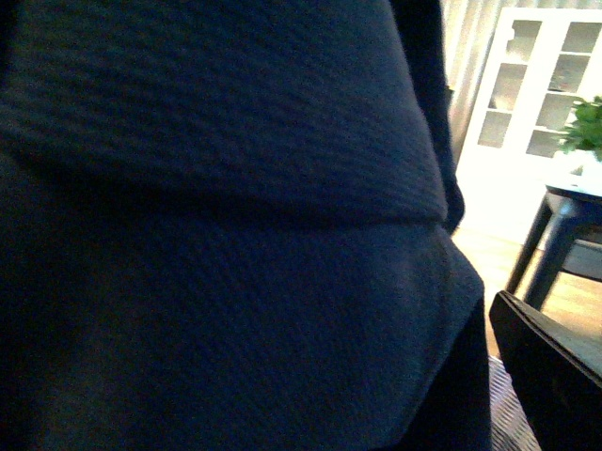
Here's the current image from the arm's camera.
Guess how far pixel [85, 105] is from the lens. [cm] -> roughly 5.1 centimeters
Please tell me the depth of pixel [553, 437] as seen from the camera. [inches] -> roughly 3.0 inches
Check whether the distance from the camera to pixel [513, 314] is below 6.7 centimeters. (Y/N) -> N
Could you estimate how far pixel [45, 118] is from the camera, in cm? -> roughly 5.2 centimeters
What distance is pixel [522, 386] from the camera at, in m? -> roughly 0.084 meters
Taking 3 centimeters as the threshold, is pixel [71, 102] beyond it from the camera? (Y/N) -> Y
